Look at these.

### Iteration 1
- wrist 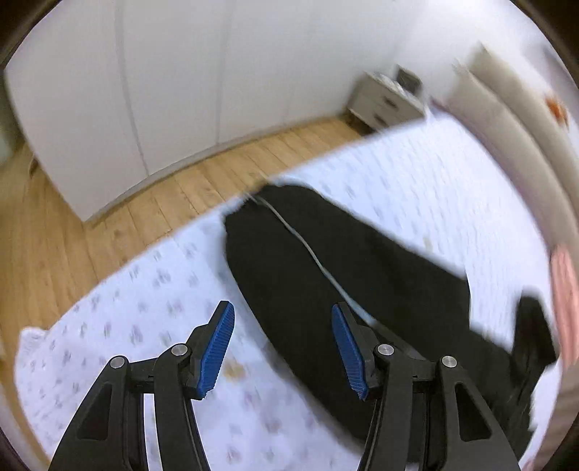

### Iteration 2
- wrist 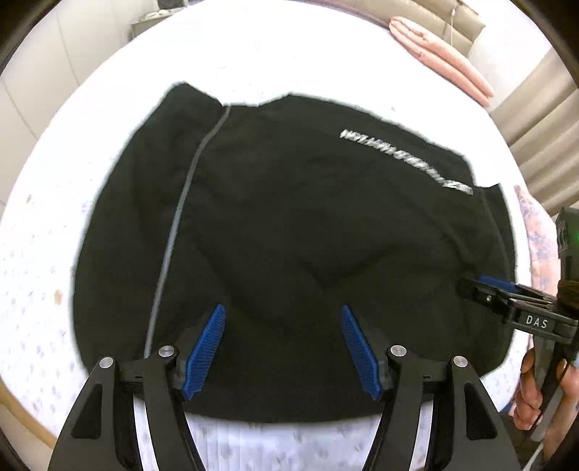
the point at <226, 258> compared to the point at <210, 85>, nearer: the point at <226, 258>
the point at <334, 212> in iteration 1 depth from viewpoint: 262 millimetres
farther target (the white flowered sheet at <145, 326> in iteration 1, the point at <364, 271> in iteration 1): the point at <364, 271> in iteration 1
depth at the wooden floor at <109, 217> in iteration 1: 777 millimetres
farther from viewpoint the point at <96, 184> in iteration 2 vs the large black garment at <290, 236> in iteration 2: the point at <96, 184> in iteration 2
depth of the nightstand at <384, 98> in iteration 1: 1124 millimetres
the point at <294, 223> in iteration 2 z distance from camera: 178 millimetres
